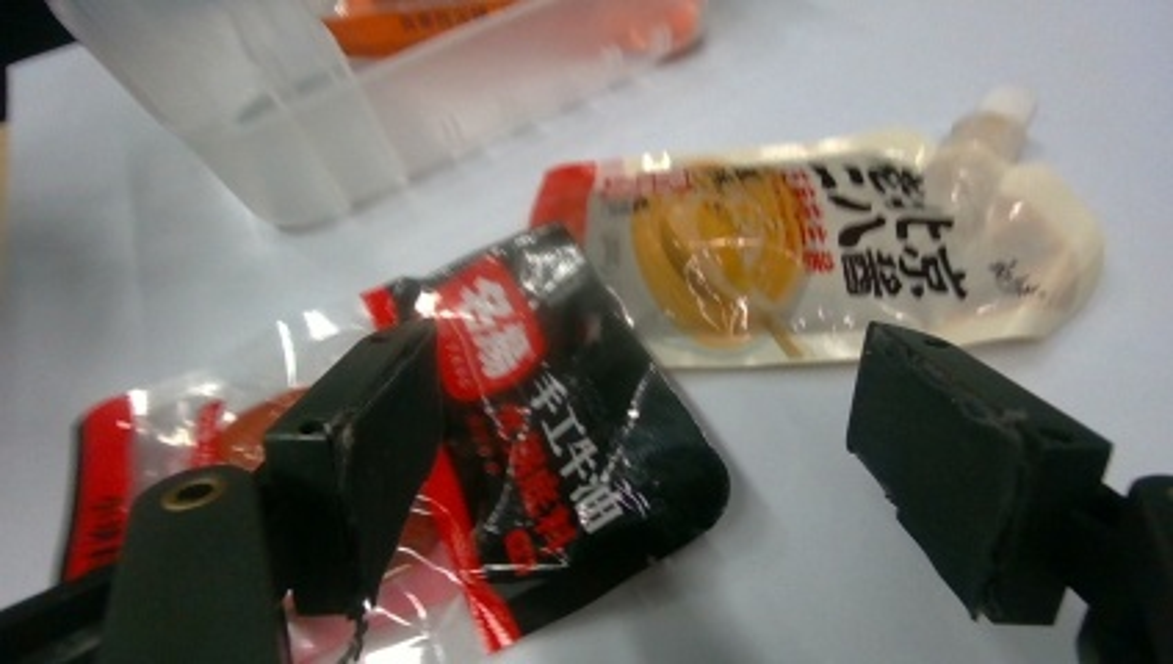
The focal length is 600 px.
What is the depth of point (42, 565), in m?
0.167
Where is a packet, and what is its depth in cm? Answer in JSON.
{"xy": [770, 244], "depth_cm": 17.4}
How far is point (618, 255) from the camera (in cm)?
18.0
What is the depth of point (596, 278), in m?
0.173
